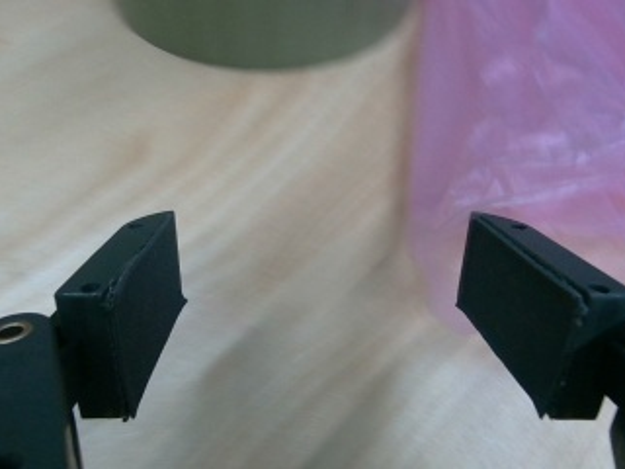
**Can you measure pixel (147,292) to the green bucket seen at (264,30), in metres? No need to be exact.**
0.14 m

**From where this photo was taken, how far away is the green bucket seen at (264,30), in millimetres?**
174 mm

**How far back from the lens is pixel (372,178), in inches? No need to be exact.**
6 in

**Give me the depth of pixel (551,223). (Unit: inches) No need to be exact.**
6 in

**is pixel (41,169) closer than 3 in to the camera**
No

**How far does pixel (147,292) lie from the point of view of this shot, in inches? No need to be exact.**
3 in

